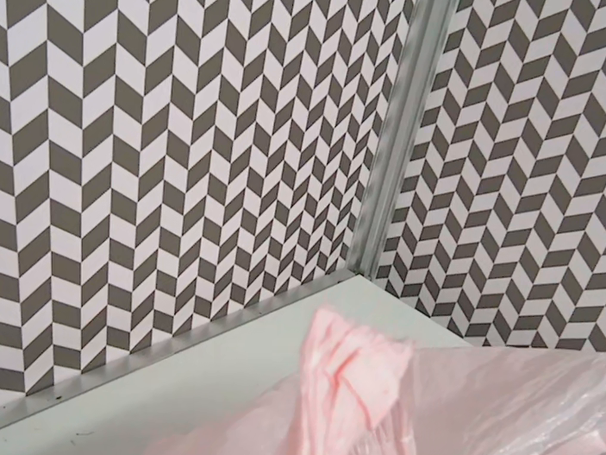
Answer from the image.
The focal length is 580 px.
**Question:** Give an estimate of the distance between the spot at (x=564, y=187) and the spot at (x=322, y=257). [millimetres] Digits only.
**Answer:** 268

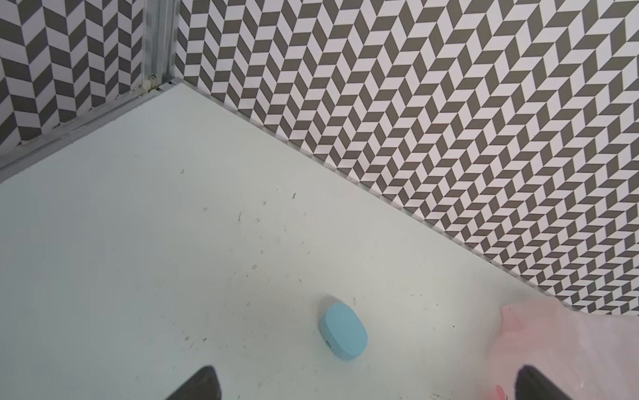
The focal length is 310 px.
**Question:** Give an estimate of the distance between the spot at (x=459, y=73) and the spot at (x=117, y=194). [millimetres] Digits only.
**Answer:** 472

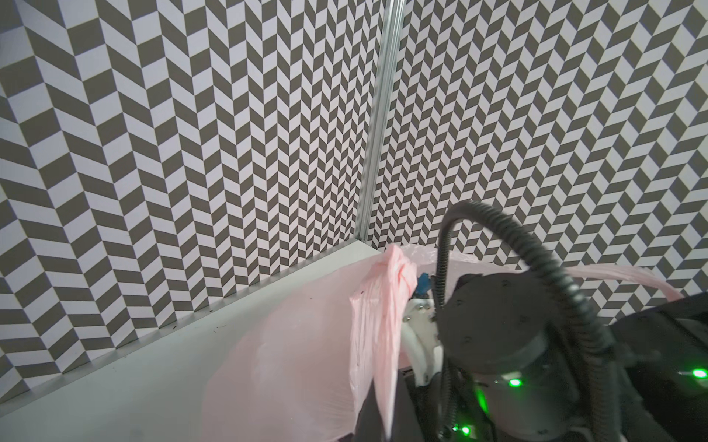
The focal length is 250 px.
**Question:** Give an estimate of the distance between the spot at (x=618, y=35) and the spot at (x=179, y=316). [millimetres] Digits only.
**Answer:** 831

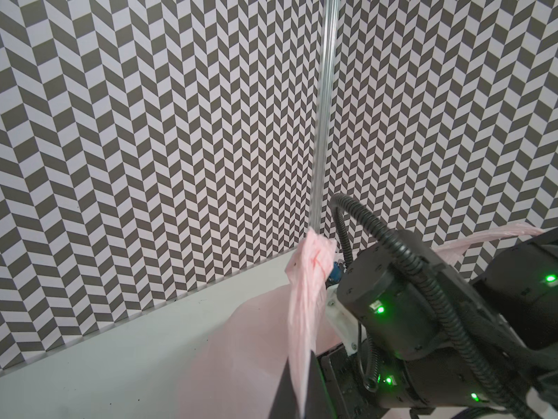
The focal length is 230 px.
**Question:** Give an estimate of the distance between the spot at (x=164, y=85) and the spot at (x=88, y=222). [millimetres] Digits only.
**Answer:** 265

